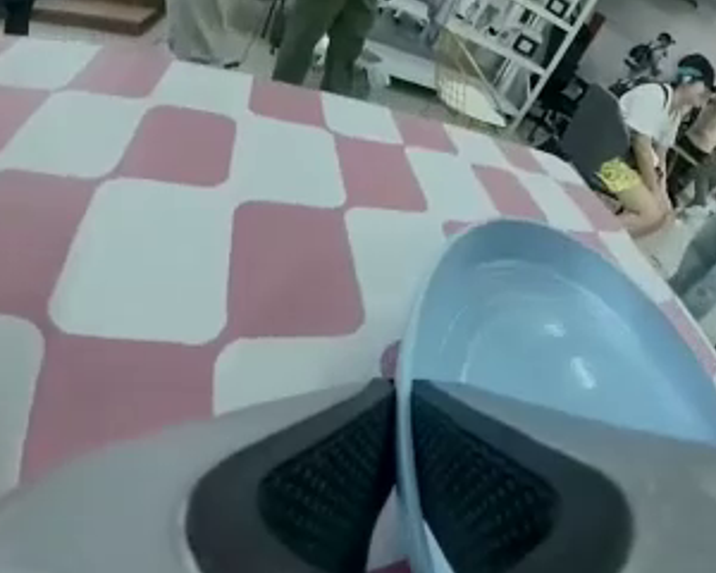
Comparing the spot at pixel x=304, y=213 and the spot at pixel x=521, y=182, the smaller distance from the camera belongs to the spot at pixel x=304, y=213.
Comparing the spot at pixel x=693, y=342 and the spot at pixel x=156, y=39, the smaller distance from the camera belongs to the spot at pixel x=693, y=342.
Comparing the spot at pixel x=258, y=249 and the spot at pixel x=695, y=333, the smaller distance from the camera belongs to the spot at pixel x=258, y=249.
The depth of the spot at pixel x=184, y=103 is 23.1 cm.
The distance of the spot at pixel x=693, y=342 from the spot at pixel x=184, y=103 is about 47.1 cm.
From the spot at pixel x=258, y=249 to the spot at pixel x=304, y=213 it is 4.0 cm.
